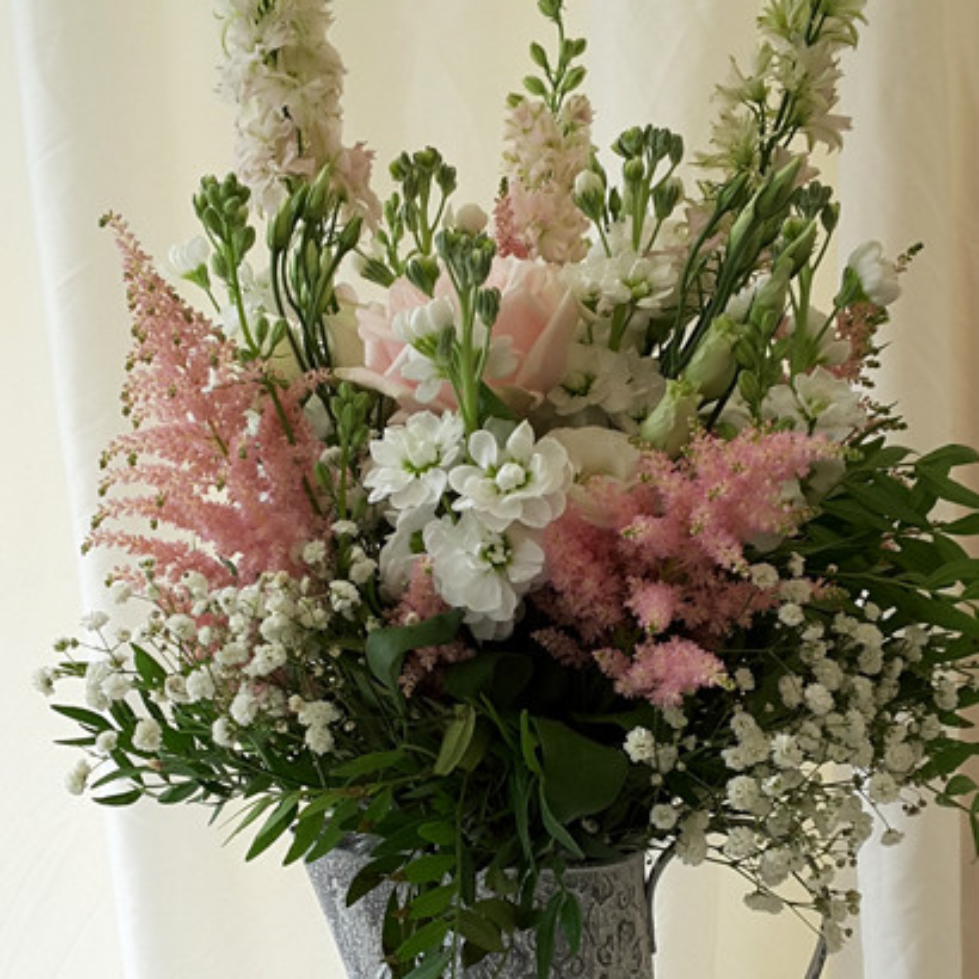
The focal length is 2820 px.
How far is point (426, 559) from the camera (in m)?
1.090
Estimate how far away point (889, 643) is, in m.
1.155
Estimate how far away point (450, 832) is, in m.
1.090
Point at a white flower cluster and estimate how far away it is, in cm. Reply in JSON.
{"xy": [273, 5], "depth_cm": 111.3}
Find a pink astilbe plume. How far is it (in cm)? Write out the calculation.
Position in the image: (204, 452)
Edge pixels: (122, 223), (232, 581)
Apparent span = sqrt((232 - 122)**2 + (581 - 223)**2) = 375 px
Physical span ~ 14.8 cm
Depth = focal length * physical span / apparent span = 2820 * 14.8 / 375 = 111.3 cm
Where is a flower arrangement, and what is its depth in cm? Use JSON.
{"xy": [536, 469], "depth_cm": 105.0}
